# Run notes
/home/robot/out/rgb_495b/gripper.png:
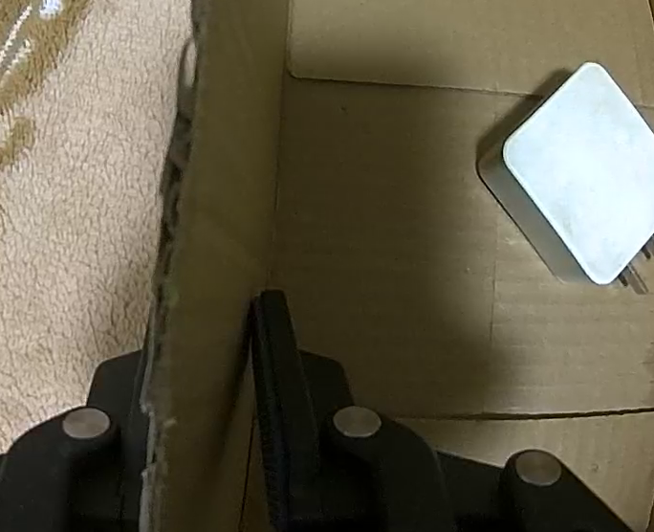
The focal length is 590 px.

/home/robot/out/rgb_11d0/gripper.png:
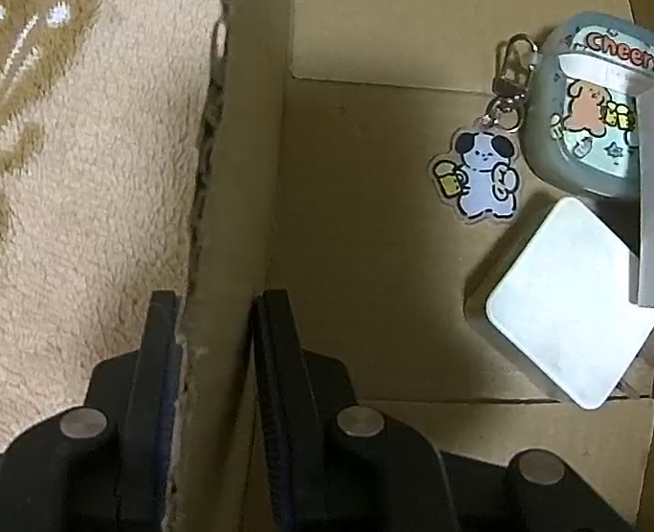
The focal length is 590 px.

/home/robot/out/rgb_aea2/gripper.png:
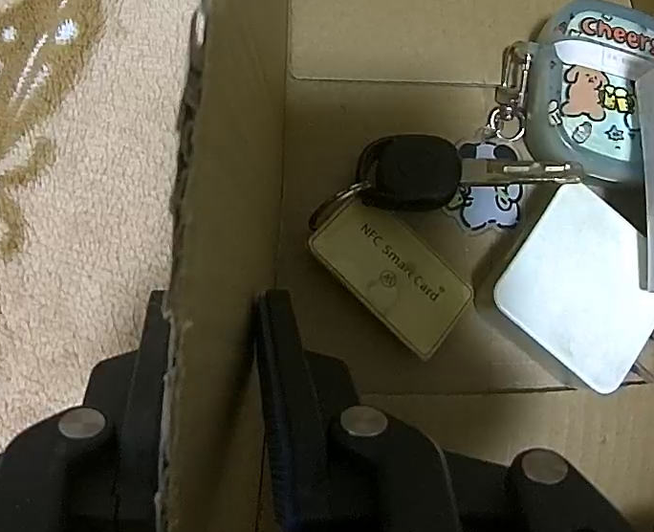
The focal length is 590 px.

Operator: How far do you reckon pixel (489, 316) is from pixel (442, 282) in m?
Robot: 0.018 m.
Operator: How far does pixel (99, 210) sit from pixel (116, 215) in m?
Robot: 0.008 m.
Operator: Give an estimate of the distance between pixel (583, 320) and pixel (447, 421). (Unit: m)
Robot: 0.050 m.
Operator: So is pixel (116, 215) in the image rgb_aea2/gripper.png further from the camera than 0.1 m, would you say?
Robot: Yes.
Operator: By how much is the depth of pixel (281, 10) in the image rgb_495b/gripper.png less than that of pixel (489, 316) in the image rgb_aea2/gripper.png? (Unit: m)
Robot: 0.024 m.
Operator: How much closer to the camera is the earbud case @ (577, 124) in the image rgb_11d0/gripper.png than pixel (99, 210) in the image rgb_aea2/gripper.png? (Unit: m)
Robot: 0.039 m.
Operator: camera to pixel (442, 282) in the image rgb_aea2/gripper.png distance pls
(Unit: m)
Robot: 0.172 m.
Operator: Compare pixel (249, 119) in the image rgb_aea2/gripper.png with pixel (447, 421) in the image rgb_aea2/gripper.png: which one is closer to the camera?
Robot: Pixel (249, 119) in the image rgb_aea2/gripper.png.
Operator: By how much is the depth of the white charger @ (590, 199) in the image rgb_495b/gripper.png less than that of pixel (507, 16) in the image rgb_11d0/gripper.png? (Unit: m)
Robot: 0.038 m.
